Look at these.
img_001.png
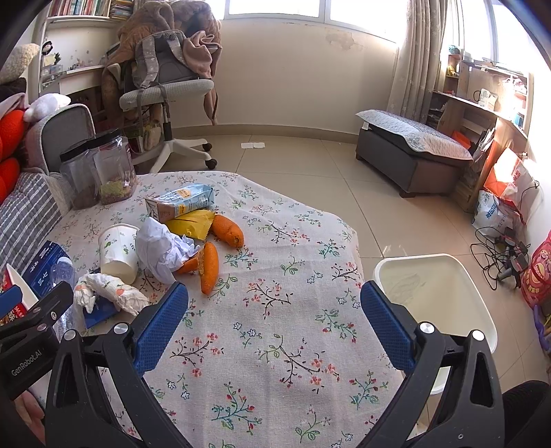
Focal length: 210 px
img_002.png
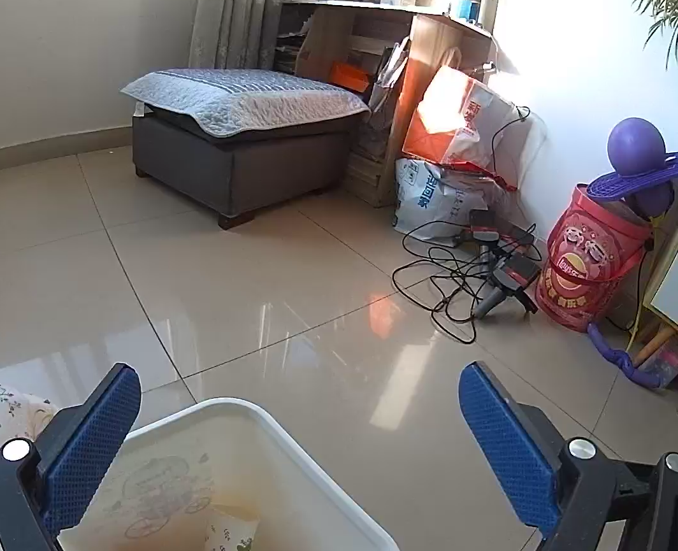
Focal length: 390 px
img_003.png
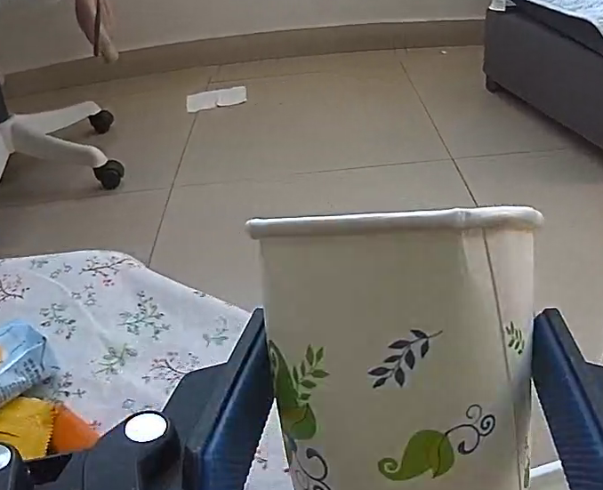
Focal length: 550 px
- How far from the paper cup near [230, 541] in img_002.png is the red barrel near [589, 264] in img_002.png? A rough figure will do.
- About 98 cm.
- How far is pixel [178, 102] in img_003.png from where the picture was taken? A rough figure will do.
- 149 cm.
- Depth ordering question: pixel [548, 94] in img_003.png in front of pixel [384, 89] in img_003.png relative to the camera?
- Yes
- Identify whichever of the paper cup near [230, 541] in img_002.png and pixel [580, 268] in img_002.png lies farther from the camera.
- Pixel [580, 268] in img_002.png sits farther back.
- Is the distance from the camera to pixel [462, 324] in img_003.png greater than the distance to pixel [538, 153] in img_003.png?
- No
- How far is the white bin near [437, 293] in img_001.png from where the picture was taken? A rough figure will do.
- Close to 33 cm.
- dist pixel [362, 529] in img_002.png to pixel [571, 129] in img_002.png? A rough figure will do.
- That's roughly 123 cm.
